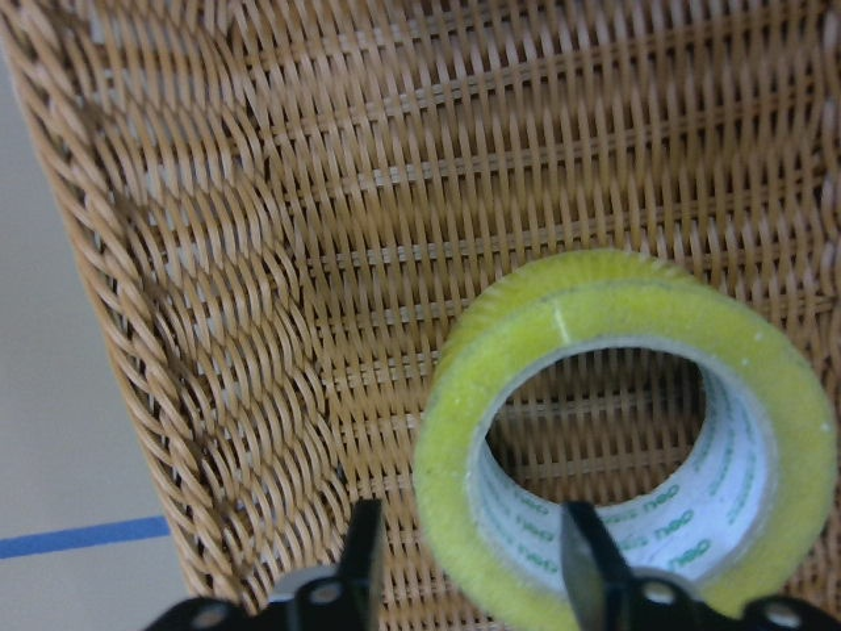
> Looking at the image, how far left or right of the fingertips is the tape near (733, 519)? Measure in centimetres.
right by 8.0
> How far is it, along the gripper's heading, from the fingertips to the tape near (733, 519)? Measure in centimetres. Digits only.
2.2
